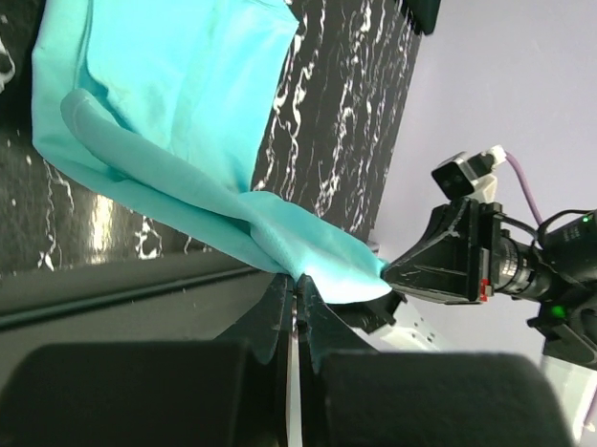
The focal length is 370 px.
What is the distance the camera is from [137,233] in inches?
13.24

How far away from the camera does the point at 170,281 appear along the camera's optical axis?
1.266 feet

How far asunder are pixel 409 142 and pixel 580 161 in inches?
12.72

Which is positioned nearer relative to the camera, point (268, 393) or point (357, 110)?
point (268, 393)

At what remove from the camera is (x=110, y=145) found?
0.647 ft

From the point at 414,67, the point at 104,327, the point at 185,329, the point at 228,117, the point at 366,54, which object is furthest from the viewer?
the point at 414,67

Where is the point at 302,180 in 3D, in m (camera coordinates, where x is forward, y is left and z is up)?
(0.543, -0.006, 0.063)

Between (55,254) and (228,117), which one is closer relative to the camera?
(55,254)

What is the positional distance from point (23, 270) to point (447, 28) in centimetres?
85.5

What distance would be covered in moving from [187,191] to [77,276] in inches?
7.30

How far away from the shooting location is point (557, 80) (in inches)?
27.26

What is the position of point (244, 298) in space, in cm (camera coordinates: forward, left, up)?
(50.0, 7.2, -10.1)

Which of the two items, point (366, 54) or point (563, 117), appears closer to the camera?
point (366, 54)

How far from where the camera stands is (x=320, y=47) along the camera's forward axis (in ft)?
1.605

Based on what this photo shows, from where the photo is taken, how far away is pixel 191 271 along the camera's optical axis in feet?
1.338

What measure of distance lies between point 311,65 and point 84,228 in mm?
338

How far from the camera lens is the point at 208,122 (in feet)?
1.144

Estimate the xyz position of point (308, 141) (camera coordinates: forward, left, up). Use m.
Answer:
(0.528, -0.014, 0.115)

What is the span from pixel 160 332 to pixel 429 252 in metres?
0.284

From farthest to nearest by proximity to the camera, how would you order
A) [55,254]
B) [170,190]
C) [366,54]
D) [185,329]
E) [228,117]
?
1. [366,54]
2. [185,329]
3. [228,117]
4. [55,254]
5. [170,190]

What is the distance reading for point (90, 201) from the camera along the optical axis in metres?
0.291

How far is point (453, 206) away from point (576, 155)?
487 mm

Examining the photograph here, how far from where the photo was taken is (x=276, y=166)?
0.483 m
